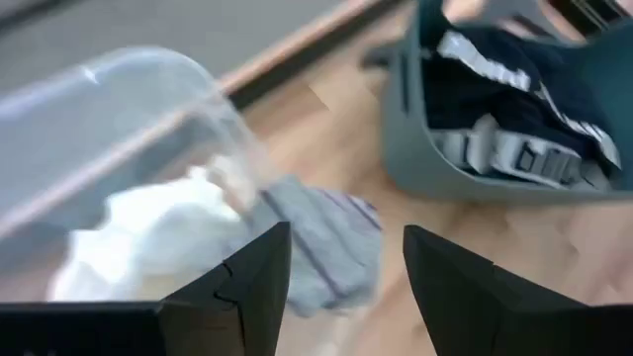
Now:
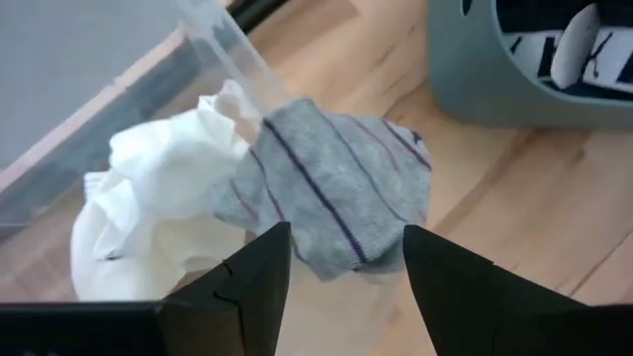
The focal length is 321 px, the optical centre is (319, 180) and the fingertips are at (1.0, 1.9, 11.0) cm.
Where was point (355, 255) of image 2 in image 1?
[329, 291]
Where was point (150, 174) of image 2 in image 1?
[147, 231]
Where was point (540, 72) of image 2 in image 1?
[460, 160]
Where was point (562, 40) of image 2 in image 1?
[474, 137]
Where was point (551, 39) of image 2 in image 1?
[466, 136]
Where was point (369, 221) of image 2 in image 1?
[340, 265]
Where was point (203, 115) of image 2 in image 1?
[198, 181]
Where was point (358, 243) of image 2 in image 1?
[332, 282]
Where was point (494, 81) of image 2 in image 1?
[427, 165]
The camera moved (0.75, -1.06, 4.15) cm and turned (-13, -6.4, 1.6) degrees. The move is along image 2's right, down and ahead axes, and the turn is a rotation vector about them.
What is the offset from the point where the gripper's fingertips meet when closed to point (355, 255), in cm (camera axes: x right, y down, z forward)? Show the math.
Match in image 1: (329, 291)
Lens distortion: small
With the camera's turn undone = (329, 291) rotated by (13, 6.4, -1.6) degrees = (366, 214)
Disparity in y = 214 - 255 = -41 px
Pixels from centre = 214 - 180 = 34 px
Depth = (focal length · move down - pixels from centre · move ahead) / disparity = (321 · (-1.06) - 34 · 4.15) / (-41) = (-340.26 - 141.1) / (-41) = -481.36 / (-41) = 11.7 cm
Right of the camera = (x - centre x) · depth / focal length = (355 - 319) · 11.7 / 321 = 1.3 cm
Down from the camera = (y - centre y) · depth / focal length = (255 - 180) · 11.7 / 321 = 2.7 cm
From the fingertips = (right, down, depth) - fingertips = (1.3, 2.7, 11.7) - (1.0, 1.9, 11.0) = (0.3, 0.8, 0.7) cm
Between the fingers? maybe
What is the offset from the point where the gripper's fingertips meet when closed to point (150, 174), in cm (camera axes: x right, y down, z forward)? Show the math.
Match in image 1: (147, 231)
Lens distortion: small
With the camera's turn undone = (147, 231) rotated by (13, 6.4, -1.6) degrees = (193, 161)
Disparity in x = 193 - 150 = 43 px
Pixels from centre = 193 - 319 = -126 px
Depth = (focal length · move right - pixels from centre · move ahead) / disparity = (321 · 0.75 - (-126) · 4.15) / 43 = (240.75 - (-522.9)) / 43 = 763.65 / 43 = 17.8 cm
Right of the camera = (x - centre x) · depth / focal length = (150 - 319) · 17.8 / 321 = -9.4 cm
Down from the camera = (y - centre y) · depth / focal length = (174 - 180) · 17.8 / 321 = -0.3 cm
From the fingertips = (right, down, depth) - fingertips = (-9.4, -0.3, 17.8) - (1.0, 1.9, 11.0) = (-10.4, -2.2, 6.8) cm
Between the fingers? no
